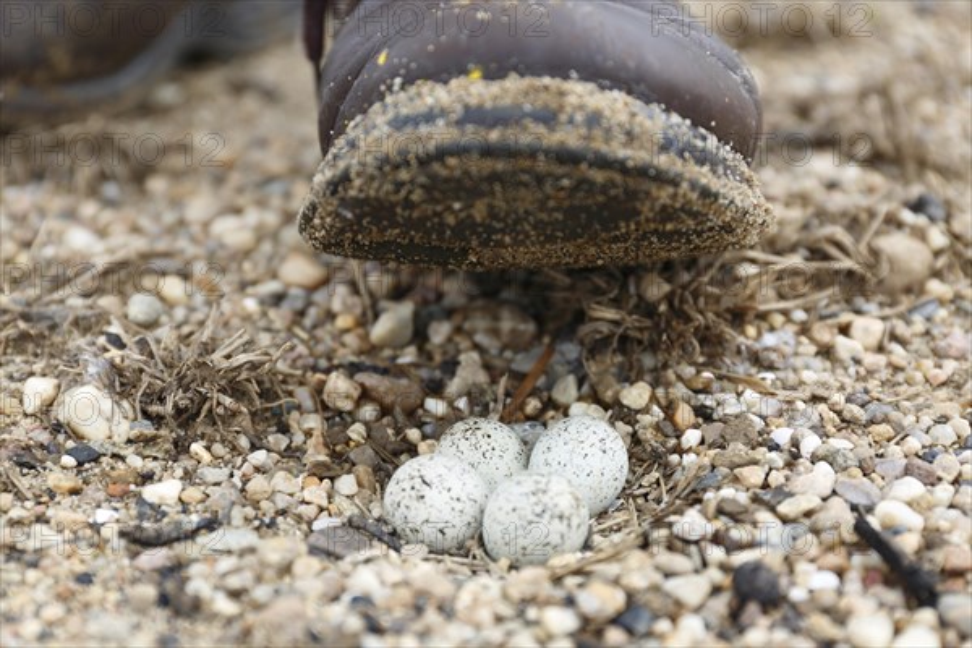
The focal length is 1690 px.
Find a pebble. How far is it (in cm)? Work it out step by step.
Location: (93, 415)
Endpoints: (62, 397), (127, 433)
Apparent size = sqrt((127 - 62)^2 + (433 - 397)^2) = 74 px
Actual size ≈ 1.9 cm
Distance from the camera = focal length * actual size / apparent size = 1690 * 1.9 / 74 = 43.4 cm
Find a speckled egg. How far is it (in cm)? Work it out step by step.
Location: (535, 519)
Endpoints: (483, 532), (587, 507)
Apparent size = sqrt((587 - 483)^2 + (532 - 507)^2) = 107 px
Actual size ≈ 2.4 cm
Distance from the camera = focal length * actual size / apparent size = 1690 * 2.4 / 107 = 37.9 cm
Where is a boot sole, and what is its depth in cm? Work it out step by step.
Location: (528, 180)
Endpoints: (315, 177), (755, 183)
Apparent size = sqrt((755 - 315)^2 + (183 - 177)^2) = 440 px
Actual size ≈ 10.0 cm
Distance from the camera = focal length * actual size / apparent size = 1690 * 10.0 / 440 = 38.4 cm
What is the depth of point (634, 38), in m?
0.397
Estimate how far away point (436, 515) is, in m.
0.397
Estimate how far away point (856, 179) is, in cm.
55.3
